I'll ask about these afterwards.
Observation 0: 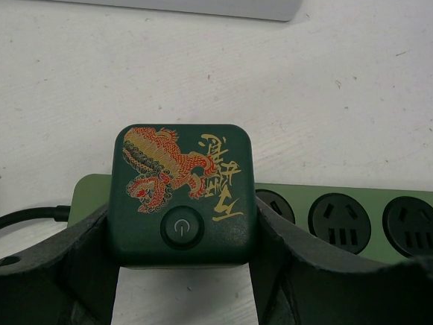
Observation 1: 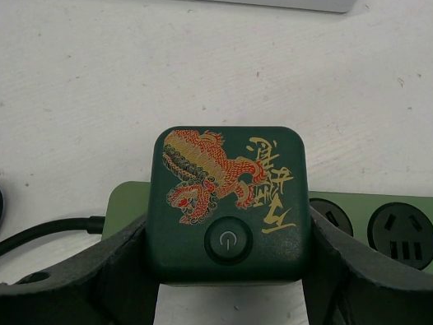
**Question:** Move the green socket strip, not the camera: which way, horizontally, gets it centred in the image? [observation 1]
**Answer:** left

